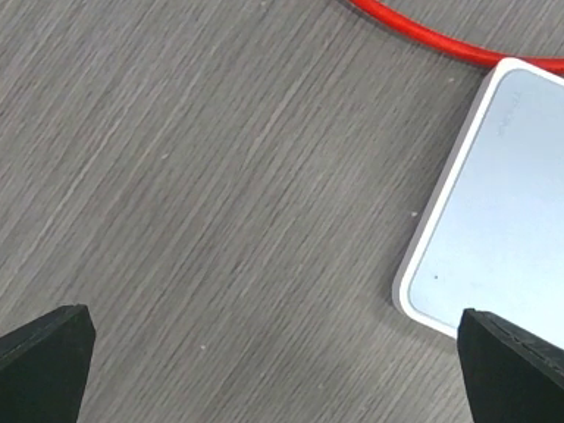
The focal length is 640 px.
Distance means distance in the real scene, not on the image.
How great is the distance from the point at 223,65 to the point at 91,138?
0.201 ft

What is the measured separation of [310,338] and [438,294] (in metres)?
0.054

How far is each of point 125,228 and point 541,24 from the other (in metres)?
0.186

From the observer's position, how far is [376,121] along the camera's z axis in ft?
0.841

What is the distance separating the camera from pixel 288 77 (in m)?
0.259

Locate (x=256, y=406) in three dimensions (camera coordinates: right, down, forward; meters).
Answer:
(-0.010, 0.077, 0.247)

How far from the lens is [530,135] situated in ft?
0.759

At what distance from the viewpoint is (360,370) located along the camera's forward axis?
24.7 cm

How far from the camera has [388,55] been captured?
25.9 cm

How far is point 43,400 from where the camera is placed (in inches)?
4.67

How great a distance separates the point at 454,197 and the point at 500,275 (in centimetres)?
3.2

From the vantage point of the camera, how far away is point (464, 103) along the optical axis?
10.07 inches

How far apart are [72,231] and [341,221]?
108 millimetres

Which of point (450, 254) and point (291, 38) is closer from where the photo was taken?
point (450, 254)

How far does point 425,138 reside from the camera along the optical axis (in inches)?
10.04

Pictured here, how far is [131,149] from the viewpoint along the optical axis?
25.8 centimetres

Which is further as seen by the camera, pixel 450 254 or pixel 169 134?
pixel 169 134

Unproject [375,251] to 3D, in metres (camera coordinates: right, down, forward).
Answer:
(0.037, 0.016, 0.251)

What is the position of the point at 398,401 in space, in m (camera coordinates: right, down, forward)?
(0.046, 0.075, 0.245)

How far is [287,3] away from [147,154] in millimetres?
84
